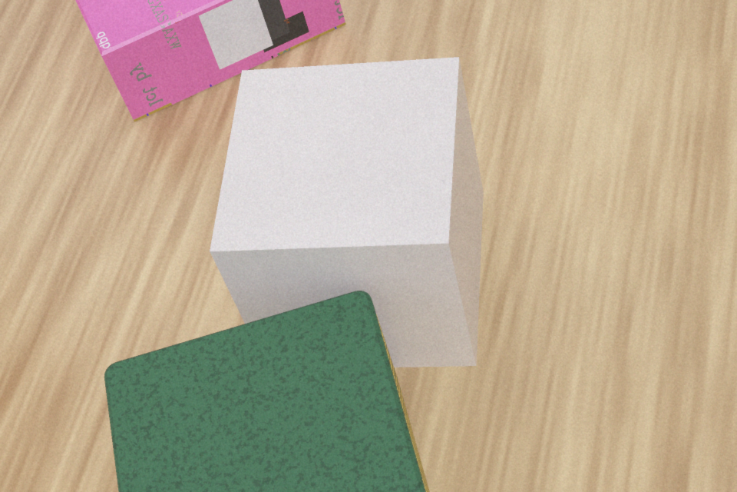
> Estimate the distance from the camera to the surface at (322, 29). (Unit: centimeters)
39.2
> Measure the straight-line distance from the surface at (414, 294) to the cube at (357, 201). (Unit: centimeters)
2.5
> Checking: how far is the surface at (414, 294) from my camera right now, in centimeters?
29.7
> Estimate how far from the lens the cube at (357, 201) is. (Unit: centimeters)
29.0
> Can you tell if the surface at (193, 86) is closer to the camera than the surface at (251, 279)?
no
